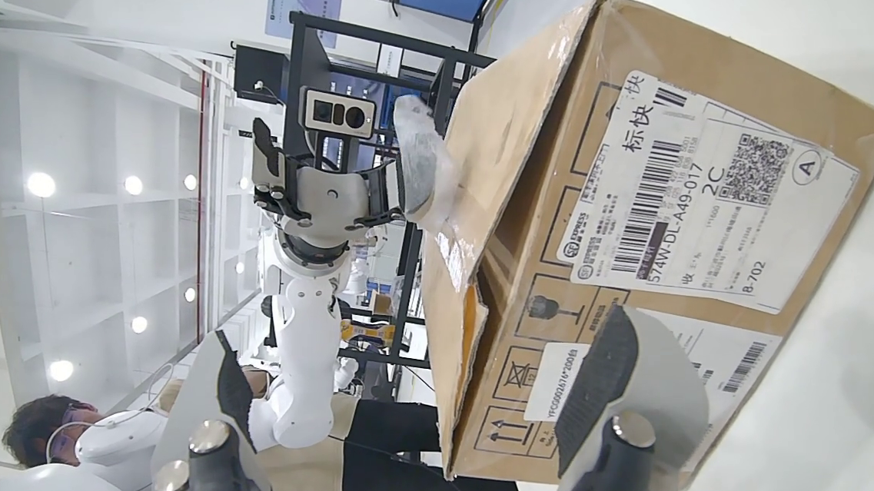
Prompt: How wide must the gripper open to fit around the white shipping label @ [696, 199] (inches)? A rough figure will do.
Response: 3

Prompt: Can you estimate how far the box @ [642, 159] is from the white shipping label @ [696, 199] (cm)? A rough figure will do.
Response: 3

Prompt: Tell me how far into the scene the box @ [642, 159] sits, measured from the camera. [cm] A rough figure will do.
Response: 15

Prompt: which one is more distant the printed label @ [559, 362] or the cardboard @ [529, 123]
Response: printed label

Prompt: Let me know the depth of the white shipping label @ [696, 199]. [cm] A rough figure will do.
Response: 16

